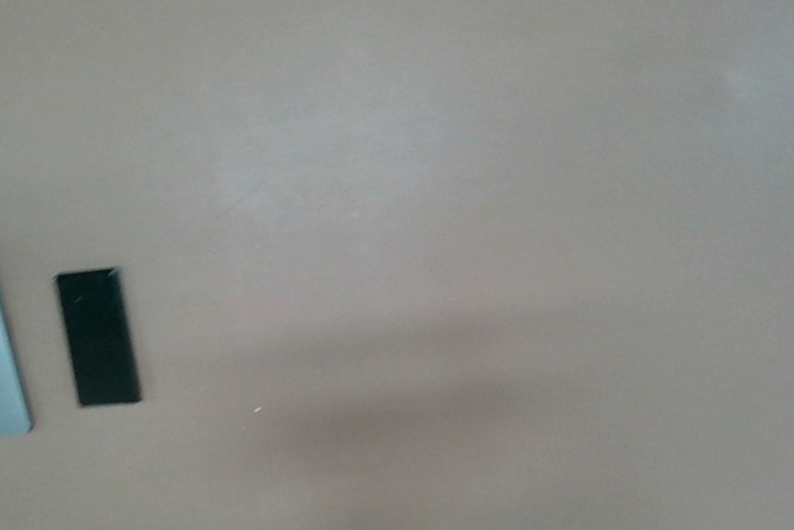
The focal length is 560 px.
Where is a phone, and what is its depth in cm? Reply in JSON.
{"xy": [89, 294], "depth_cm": 63.3}
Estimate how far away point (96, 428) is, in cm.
67.0
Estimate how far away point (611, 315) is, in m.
0.637
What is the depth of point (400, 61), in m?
0.583
